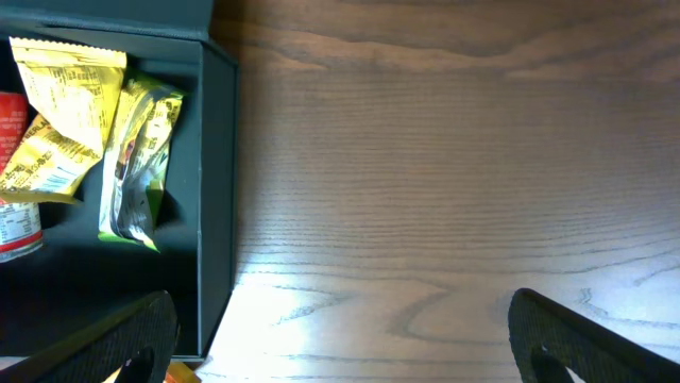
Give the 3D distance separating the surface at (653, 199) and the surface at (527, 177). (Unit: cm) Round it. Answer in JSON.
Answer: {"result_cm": 12}
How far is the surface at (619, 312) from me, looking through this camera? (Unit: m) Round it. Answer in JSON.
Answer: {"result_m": 0.32}
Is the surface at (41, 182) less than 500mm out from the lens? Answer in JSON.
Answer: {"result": true}
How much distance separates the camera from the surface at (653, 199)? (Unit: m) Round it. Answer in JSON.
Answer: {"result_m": 0.30}
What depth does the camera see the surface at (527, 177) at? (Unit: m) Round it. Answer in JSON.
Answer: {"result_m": 0.28}
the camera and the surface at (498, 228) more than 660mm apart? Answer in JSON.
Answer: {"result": false}
